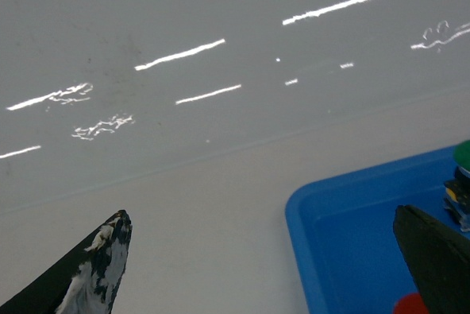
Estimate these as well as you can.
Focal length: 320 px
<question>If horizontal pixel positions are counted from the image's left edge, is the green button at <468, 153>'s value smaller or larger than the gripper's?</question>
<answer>larger</answer>
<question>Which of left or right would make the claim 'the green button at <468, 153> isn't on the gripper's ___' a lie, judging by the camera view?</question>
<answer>right</answer>
